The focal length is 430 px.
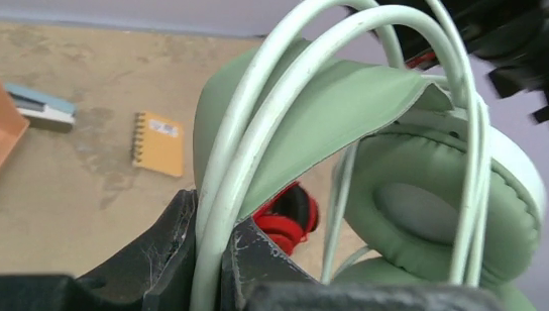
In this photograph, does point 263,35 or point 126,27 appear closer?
point 126,27

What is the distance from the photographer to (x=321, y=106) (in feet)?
0.402

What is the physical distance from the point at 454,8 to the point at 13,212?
509mm

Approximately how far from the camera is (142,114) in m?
0.686

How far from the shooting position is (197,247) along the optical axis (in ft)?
0.336

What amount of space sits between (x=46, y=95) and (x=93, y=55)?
0.500 feet

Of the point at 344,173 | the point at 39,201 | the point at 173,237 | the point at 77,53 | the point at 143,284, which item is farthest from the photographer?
the point at 77,53

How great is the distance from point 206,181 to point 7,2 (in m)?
0.703

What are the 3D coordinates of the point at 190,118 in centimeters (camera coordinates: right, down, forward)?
(-15.2, -6.6, 76.7)

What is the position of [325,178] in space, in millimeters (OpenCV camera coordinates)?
(102, 45, 913)

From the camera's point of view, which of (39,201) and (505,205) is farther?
(39,201)

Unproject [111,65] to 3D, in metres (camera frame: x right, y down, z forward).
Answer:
(-0.282, -0.156, 0.718)

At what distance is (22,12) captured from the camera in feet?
2.150

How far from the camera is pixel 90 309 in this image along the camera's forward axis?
4.1 cm

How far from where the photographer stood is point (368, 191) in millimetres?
234

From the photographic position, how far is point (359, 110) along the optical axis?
124 millimetres

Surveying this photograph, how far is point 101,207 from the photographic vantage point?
0.574 metres

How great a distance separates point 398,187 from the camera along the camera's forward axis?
22.5cm

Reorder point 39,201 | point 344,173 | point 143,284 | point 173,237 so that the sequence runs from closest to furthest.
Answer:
1. point 143,284
2. point 173,237
3. point 344,173
4. point 39,201

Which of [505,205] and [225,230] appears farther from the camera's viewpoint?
[505,205]

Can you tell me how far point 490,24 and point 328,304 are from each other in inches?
10.93

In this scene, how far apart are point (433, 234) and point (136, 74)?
2.081 ft

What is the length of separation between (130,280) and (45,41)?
2.327 ft
